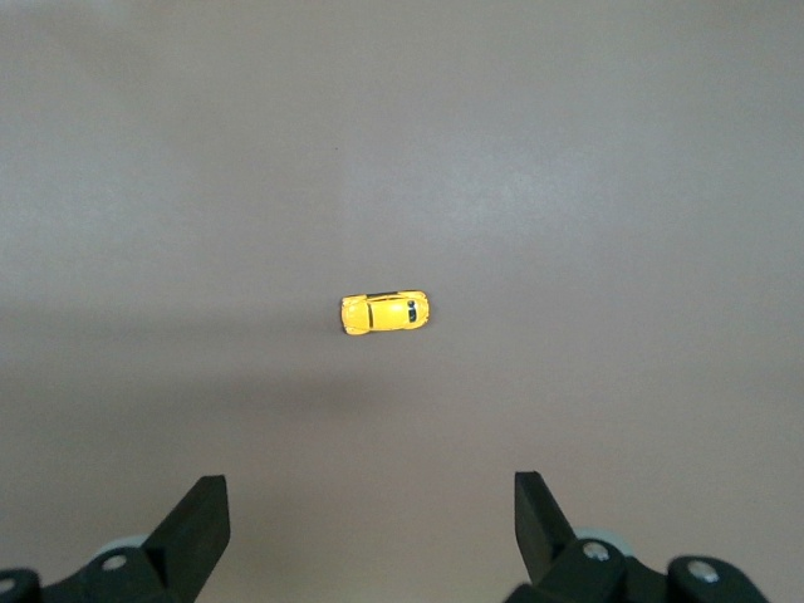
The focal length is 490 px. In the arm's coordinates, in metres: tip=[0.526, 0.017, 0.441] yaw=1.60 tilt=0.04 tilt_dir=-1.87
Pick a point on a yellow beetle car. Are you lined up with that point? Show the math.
Yellow beetle car: pixel (395, 310)
Where the gripper would land: (406, 317)
Gap right in the picture ≈ -0.014 m
Gap up in the picture ≈ 0.009 m
Picture right, in the arm's axes = (cos(yaw), sin(yaw)) = (cos(1.60), sin(1.60)) = (-0.029, 1.000)
Picture up, in the arm's axes = (-sin(yaw), cos(yaw)) = (-1.000, -0.029)
Move = gap right * picture right + gap up * picture up = -0.014 * (-0.029, 1.000) + 0.009 * (-1.000, -0.029) = (-0.009, -0.014) m
Target = tip + move = (0.526, 0.017) + (-0.009, -0.014) = (0.517, 0.003) m
Distance to move = sqrt((-0.009)^2 + (-0.014)^2) = 0.017 m
Lined up (within 0.02 m)? 0.017 < 0.02, so yes
